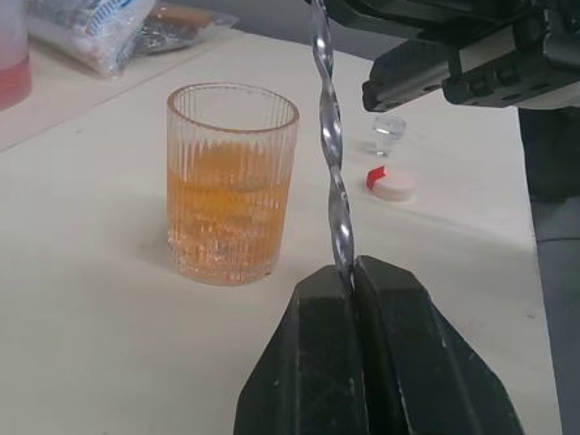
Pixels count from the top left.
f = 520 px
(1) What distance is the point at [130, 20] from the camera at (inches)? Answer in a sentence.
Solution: Seen from the camera, the point at [130, 20] lies at a depth of 21.1 inches.
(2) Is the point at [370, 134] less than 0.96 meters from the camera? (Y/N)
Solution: Y.
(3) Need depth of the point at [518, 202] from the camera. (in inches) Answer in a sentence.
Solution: The point at [518, 202] sits 16.1 inches from the camera.
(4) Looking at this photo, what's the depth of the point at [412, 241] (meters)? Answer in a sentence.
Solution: Measured from the camera, the point at [412, 241] is 0.343 meters away.
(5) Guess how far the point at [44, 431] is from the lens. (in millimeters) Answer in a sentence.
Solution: Measured from the camera, the point at [44, 431] is 195 millimeters away.
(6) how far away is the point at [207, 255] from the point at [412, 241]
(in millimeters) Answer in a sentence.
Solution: The segment joining the point at [412, 241] and the point at [207, 255] has a length of 140 millimeters.
